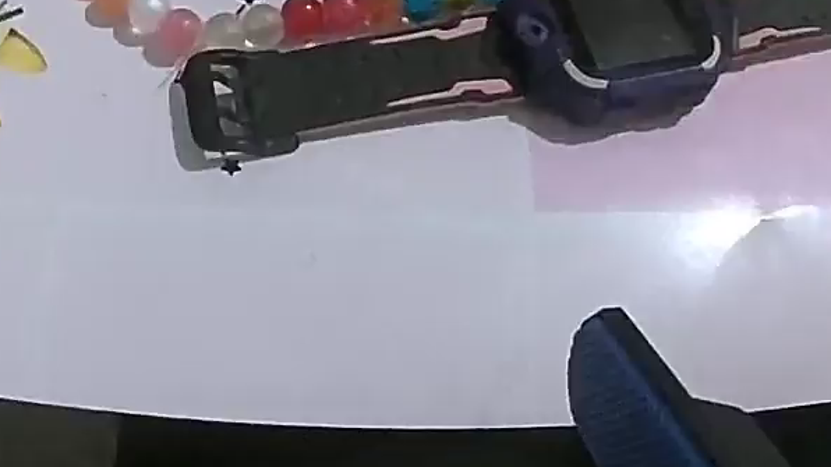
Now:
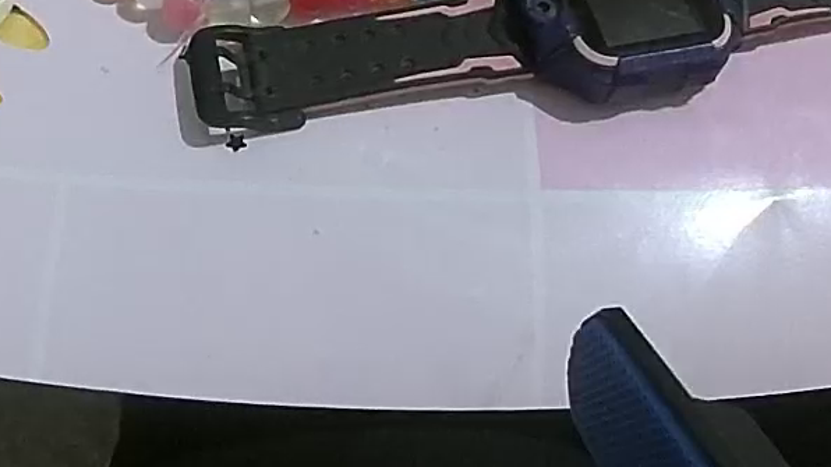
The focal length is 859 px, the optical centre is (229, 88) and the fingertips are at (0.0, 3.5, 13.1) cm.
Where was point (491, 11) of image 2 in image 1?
[483, 35]
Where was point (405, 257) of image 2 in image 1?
[396, 282]
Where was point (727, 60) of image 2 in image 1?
[716, 82]
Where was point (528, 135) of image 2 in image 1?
[520, 158]
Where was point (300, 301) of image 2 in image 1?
[293, 326]
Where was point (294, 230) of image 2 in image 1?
[288, 256]
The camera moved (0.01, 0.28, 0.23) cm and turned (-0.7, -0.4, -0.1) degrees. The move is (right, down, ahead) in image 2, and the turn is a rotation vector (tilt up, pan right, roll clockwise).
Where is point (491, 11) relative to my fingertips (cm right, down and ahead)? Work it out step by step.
In image 1: (483, 35)
Lens distortion: small
Without the rotation = (483, 35) rotated by (0.7, 0.4, 0.1) degrees = (490, 25)
Disparity in y = 25 − 11 = 14 px
Pixels from centre = 25 − 88 = -63 px
Depth = (focal length × move down − pixels from centre × move ahead) ÷ disparity = (859 × 0.28 − (-63) × 0.23) ÷ 14 = (240.52 − (-14.49)) ÷ 14 = 255.01 ÷ 14 = 18.2 cm
Right of the camera ≈ 5.8 cm
Down from the camera ≈ -1.7 cm
Offset = (right, down, depth) − fingertips = (5.8, -1.7, 18.2) − (0.0, 3.5, 13.1) = (5.8, -5.2, 5.1) cm
Between the fingers? no
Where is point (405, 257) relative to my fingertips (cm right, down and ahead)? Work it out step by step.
In image 1: (396, 282)
Lens distortion: too large to triangulate
Estimated depth ≈ 16.6 cm
Right of the camera ≈ 3.5 cm
Down from the camera ≈ 3.4 cm
Offset = (right, down, depth) − fingertips = (3.5, 3.4, 16.6) − (0.0, 3.5, 13.1) = (3.5, -0.1, 3.5) cm
Between the fingers? no
